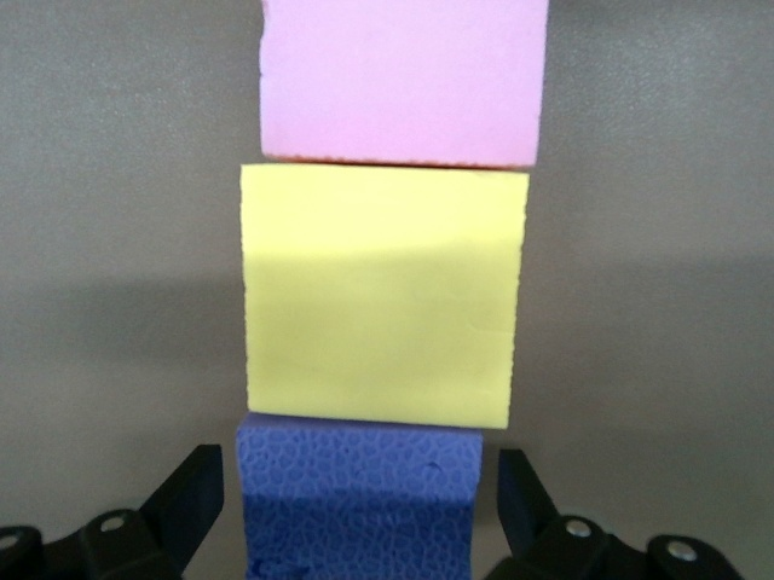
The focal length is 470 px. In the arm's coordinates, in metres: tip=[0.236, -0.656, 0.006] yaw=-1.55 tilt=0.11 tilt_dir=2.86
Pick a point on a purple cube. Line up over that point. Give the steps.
Purple cube: pixel (358, 496)
Going straight down, the gripper lands at: (361, 472)
Offset right in the image ~ 0.003 m
Offset up in the image ~ 0.016 m (measured parallel to the ground, though from here the point appears below the landing spot)
Image right, in the arm's axes = (cos(yaw), sin(yaw)) = (cos(-1.55), sin(-1.55)) = (0.021, -1.000)
Image up, in the arm's axes = (-sin(yaw), cos(yaw)) = (1.000, 0.021)
Move = offset right * image right + offset up * image up = 0.003 * (0.021, -1.000) + 0.016 * (1.000, 0.021) = (0.016, -0.003) m
Goal = tip + move = (0.236, -0.656) + (0.016, -0.003) = (0.252, -0.659) m
Length of the move = sqrt(0.016**2 + (-0.003)**2) = 0.016 m
Already lined up (within 0.02 m)? 0.016 < 0.02, so yes
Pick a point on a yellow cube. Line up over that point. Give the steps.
Yellow cube: pixel (385, 296)
Going straight down, the gripper lands at: (361, 472)
Offset right in the image ~ 0.011 m
Offset up in the image ~ 0.071 m
Image right, in the arm's axes = (cos(yaw), sin(yaw)) = (cos(-1.55), sin(-1.55)) = (0.021, -1.000)
Image up, in the arm's axes = (-sin(yaw), cos(yaw)) = (1.000, 0.021)
Move = offset right * image right + offset up * image up = 0.011 * (0.021, -1.000) + 0.071 * (1.000, 0.021) = (0.071, -0.010) m
Goal = tip + move = (0.236, -0.656) + (0.071, -0.010) = (0.307, -0.666) m
Length of the move = sqrt(0.071**2 + (-0.010)**2) = 0.072 m
Already lined up (within 0.02 m)? 0.072 >= 0.02, so no
